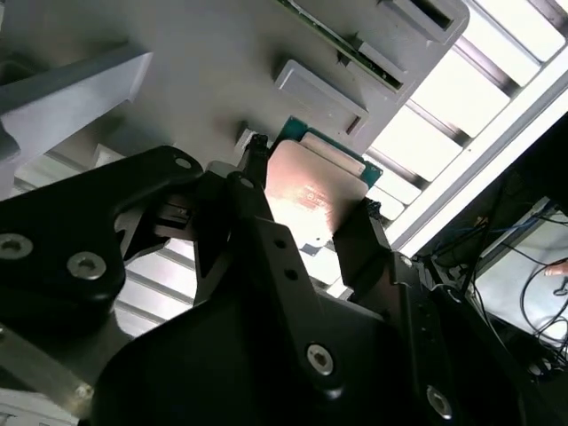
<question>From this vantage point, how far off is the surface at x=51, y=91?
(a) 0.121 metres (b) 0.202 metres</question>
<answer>a</answer>
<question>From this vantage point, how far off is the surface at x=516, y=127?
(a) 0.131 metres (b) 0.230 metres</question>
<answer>b</answer>
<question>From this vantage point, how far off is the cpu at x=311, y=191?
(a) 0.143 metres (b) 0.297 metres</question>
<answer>a</answer>
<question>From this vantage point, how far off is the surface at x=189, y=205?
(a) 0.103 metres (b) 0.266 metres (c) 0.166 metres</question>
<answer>a</answer>
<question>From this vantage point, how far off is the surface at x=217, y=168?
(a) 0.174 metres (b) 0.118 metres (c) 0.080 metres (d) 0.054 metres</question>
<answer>b</answer>
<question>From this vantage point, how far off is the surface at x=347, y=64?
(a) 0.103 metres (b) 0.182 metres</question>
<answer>b</answer>
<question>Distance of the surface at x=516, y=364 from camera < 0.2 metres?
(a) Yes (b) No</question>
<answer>a</answer>
